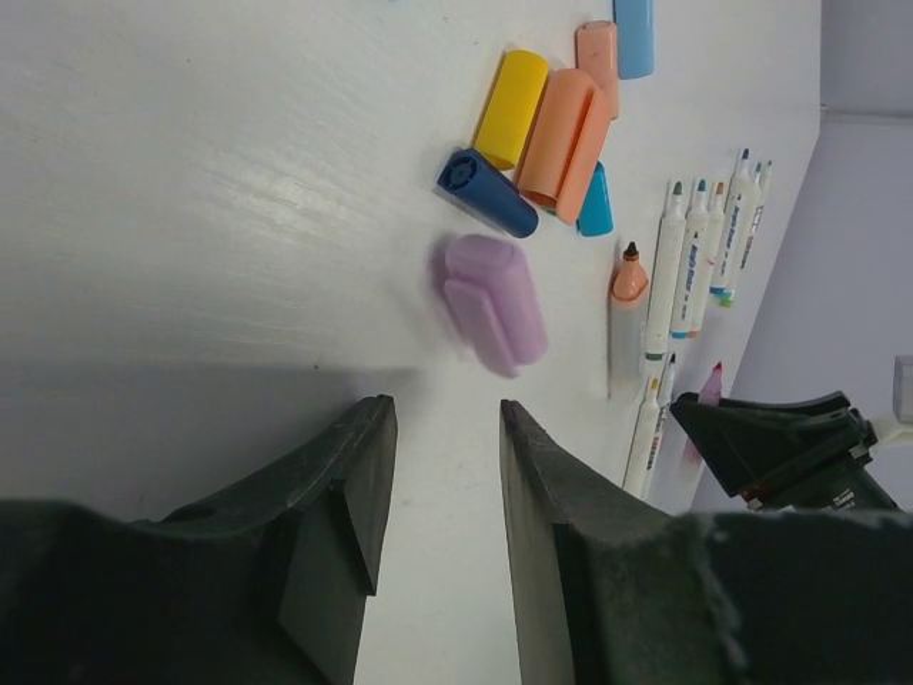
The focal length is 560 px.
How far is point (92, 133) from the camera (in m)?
0.081
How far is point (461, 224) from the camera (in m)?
0.159
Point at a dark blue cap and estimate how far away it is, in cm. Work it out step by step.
Pixel: (471, 179)
Opposite edges: (480, 211), (504, 177)
Size in pixels = sqrt((504 - 480)^2 + (211 - 177)^2) = 42 px
Real size ≈ 1.1 cm
Distance from the camera = focal length * real size / size in pixels = 560 * 1.1 / 42 = 14.7 cm
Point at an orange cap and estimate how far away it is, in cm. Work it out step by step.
Pixel: (572, 124)
Opposite edges: (543, 208), (587, 76)
Size in pixels = sqrt((587 - 543)^2 + (208 - 76)^2) = 139 px
Real size ≈ 4.0 cm
Distance from the camera = focal length * real size / size in pixels = 560 * 4.0 / 139 = 16.1 cm
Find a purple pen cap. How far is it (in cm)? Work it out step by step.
Pixel: (490, 293)
Opposite edges: (453, 317), (534, 292)
Size in pixels = sqrt((534 - 453)^2 + (317 - 292)^2) = 85 px
Real size ≈ 2.3 cm
Distance from the camera = focal length * real size / size in pixels = 560 * 2.3 / 85 = 15.2 cm
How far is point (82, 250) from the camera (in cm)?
8.4
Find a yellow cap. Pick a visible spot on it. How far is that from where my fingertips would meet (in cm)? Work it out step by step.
Where the fingertips would meet: at (445, 408), depth ≈ 15.0 cm
Yellow cap: at (508, 114), depth ≈ 14.9 cm
Ahead = object depth - fingertip depth = 14.9 - 15.0 = -0.1 cm
Right of the fingertips ≈ 1.7 cm
Down from the fingertips ≈ -7.8 cm
Total distance = sqrt(ahead^2 + right^2 + down^2) = sqrt((-0.1)^2 + 1.7^2 + (-7.8)^2) = 8.0 cm
